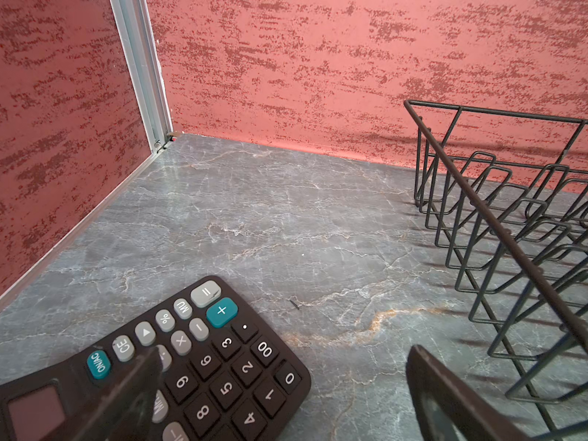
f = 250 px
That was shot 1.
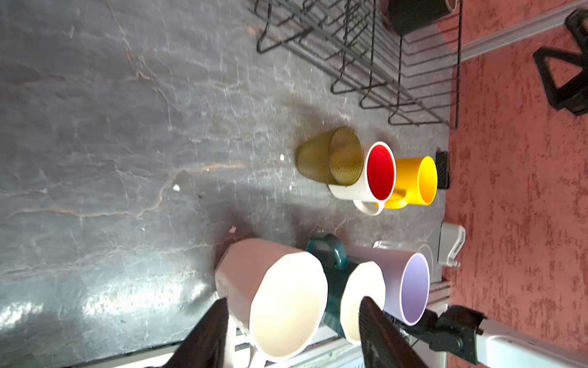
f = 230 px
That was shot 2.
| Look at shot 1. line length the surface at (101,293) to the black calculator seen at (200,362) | 12cm |
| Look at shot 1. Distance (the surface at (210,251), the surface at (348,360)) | 16cm |
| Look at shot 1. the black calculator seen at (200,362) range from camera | 16cm |
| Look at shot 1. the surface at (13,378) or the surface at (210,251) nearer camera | the surface at (13,378) |
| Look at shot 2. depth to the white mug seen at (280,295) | 23cm |
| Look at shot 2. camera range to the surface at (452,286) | 73cm |
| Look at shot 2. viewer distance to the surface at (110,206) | 21cm |
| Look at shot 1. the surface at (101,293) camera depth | 21cm |
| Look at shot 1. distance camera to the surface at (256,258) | 25cm |
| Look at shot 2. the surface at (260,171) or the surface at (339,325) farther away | the surface at (260,171) |
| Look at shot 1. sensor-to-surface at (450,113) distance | 39cm |
